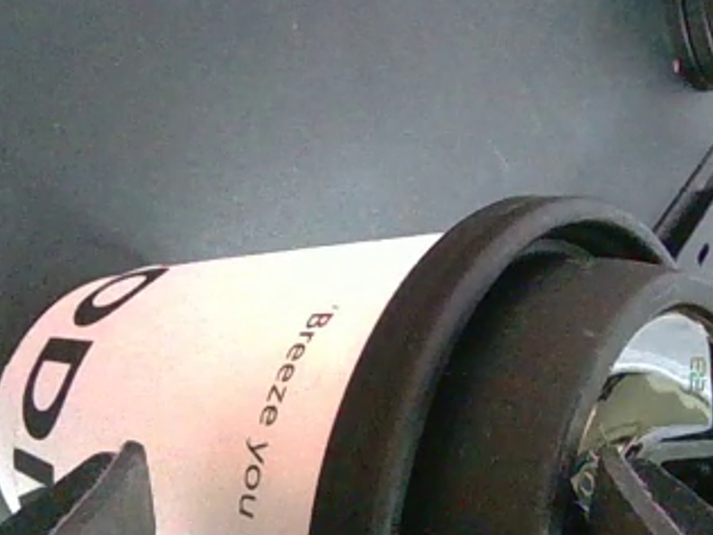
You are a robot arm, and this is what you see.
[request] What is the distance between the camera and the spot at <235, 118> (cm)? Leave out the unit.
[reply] 21.8
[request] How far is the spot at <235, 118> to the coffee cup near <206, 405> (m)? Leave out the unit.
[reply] 0.116
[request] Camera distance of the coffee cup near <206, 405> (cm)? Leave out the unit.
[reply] 11.6
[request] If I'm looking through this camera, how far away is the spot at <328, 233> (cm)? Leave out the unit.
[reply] 24.3
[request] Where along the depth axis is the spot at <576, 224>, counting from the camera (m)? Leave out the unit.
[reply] 0.117
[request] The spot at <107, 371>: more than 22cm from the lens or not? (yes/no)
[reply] No
